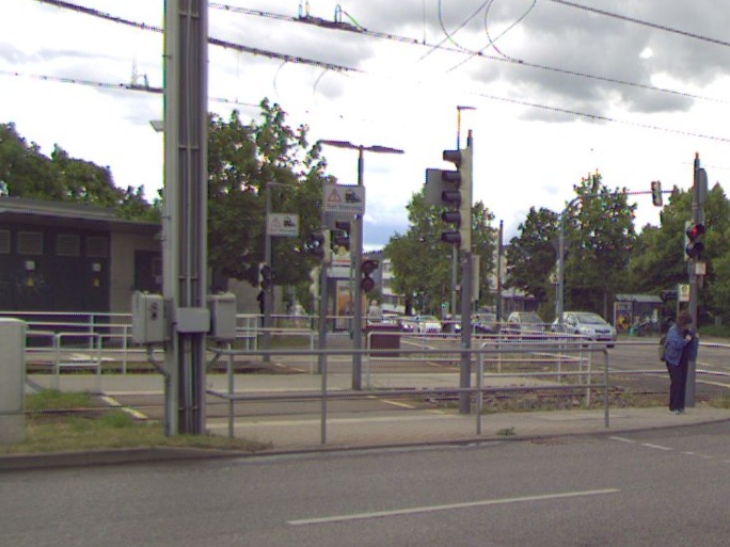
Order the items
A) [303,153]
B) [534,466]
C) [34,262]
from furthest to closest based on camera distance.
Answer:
[303,153], [34,262], [534,466]

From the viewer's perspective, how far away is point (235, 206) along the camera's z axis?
3185 centimetres

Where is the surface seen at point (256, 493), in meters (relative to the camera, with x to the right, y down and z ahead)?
(-0.82, 1.66, 8.38)

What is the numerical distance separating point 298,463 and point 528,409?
5.54 meters

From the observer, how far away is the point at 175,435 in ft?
35.1

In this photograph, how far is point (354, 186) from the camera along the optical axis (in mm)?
18430

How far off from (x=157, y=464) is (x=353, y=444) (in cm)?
236

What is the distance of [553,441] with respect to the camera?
446 inches

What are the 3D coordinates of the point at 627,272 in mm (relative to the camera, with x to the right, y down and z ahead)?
(19048, -112, 74387)

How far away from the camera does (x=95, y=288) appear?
33058 millimetres

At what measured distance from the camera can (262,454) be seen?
10261mm

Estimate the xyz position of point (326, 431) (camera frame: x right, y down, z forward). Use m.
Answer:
(-0.41, 1.69, 11.83)

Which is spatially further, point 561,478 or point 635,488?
point 561,478

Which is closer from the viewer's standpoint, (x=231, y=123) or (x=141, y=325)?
(x=141, y=325)

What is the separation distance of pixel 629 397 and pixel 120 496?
414 inches

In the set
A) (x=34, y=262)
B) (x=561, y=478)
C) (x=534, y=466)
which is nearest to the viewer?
(x=561, y=478)

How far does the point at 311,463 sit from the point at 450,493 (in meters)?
1.93

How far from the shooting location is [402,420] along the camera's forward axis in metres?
12.9

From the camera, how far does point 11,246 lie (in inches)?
1179

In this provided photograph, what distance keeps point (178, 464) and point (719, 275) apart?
7180cm

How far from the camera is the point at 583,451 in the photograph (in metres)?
10.4

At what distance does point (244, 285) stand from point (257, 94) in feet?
29.4

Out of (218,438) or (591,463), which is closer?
(591,463)
